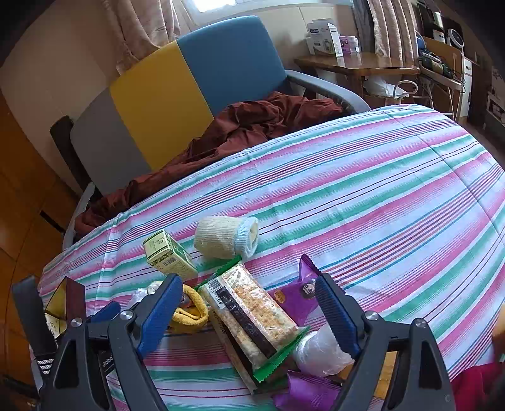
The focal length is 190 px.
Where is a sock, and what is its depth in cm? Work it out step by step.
Location: (227, 235)
Opposite edges: (194, 237), (258, 239)
Size in pixels = √((258 - 194)² + (239 - 237)²) = 64 px
Real size ≈ 7.5 cm
Distance from the camera = focal length × real size / size in pixels = 190 × 7.5 / 64 = 22.3 cm
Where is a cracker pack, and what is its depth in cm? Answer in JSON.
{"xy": [252, 313], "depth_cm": 15.2}
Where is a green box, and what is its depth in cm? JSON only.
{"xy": [169, 254], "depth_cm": 18.9}
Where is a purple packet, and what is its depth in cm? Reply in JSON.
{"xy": [296, 294], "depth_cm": 15.7}
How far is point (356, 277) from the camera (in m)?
0.172
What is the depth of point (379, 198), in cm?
21.2
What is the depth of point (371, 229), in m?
0.195
